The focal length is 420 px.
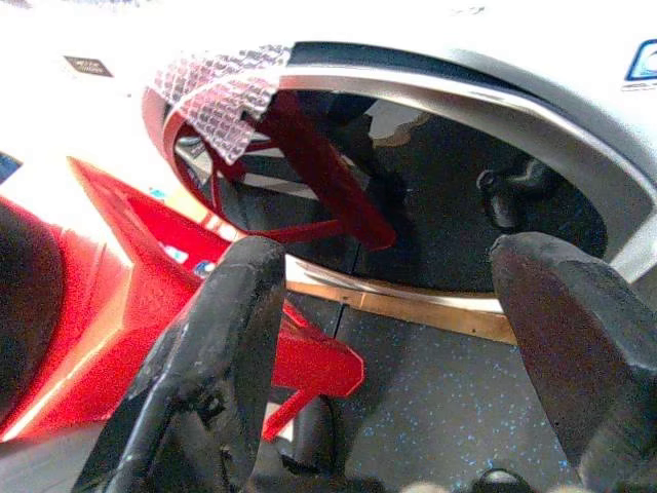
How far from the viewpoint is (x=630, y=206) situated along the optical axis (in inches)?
10.55

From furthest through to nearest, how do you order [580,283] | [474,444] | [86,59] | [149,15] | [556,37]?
1. [474,444]
2. [86,59]
3. [149,15]
4. [556,37]
5. [580,283]

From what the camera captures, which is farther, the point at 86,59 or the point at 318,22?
the point at 86,59

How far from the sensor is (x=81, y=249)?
1.200 ft

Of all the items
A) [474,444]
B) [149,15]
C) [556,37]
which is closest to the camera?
[556,37]

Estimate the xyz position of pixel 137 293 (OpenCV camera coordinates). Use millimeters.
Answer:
(-153, 41, 330)

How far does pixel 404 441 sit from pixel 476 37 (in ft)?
2.012

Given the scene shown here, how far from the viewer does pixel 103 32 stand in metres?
0.302

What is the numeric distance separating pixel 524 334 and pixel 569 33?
0.163m

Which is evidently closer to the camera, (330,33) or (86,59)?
(330,33)

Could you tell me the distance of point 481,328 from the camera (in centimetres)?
62.1

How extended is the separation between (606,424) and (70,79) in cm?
47.4

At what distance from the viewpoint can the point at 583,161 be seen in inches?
9.50

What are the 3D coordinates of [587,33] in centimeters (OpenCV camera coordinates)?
(11.7, -9.4, 18.3)

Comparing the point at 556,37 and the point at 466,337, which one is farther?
the point at 466,337

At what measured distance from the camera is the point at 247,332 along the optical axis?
64 mm

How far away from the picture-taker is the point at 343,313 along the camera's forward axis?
0.759 meters

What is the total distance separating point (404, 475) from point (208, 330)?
67.8cm

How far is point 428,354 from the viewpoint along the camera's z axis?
0.662 meters

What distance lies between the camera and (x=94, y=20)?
29.4 centimetres

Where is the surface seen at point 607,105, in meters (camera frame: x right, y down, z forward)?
(0.145, -0.071, 0.211)

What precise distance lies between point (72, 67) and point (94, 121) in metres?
0.095

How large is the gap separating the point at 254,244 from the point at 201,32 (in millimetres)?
226
